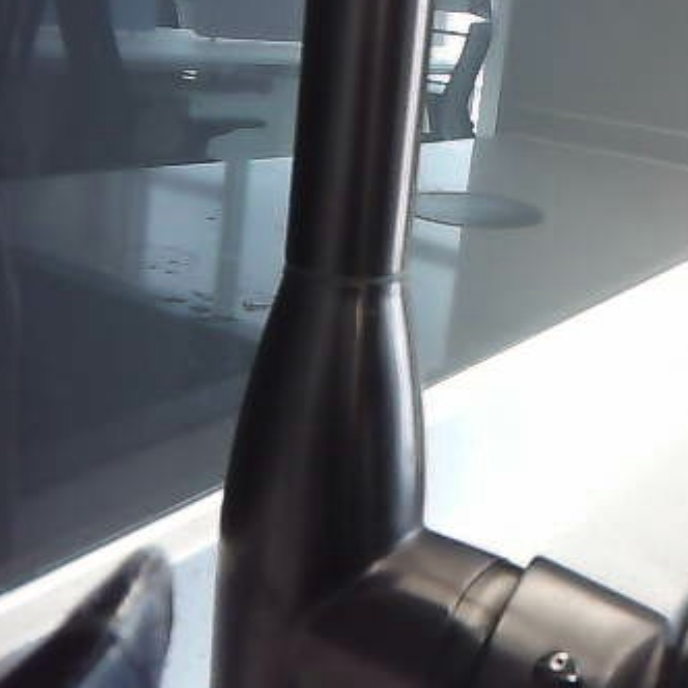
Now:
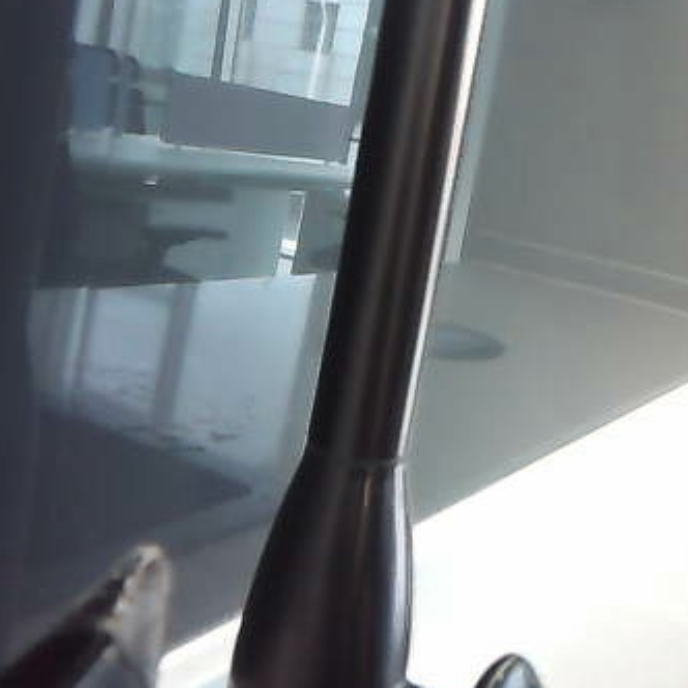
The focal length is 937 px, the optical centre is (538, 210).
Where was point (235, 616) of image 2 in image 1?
hidden
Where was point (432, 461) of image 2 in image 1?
[464, 316]
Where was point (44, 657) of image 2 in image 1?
on the gripper
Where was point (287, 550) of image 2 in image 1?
[274, 383]
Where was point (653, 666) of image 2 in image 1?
out of view
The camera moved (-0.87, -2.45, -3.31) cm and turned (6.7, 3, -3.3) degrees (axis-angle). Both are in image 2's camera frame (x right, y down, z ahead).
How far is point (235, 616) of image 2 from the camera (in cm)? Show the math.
In image 1: hidden, so can't triangulate
Estimated depth ~ 31.6 cm
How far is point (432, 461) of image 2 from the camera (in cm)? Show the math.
In image 1: (464, 316)
Lens distortion: small
With the camera's turn undone = (464, 316) rotated by (-6.7, -3, 3.3) degrees = (403, 424)
Shift in y = 424 - 461 = -37 px
Pixels from centre = 424 - 210 = 214 px
Depth = (focal length * move down - pixels from centre * move ahead) / shift = (937 * (-2.45) - 214 * (-3.31)) / (-37) = (-2295.65 - (-708.34)) / (-37) = -1587.31 / (-37) = 42.9 cm
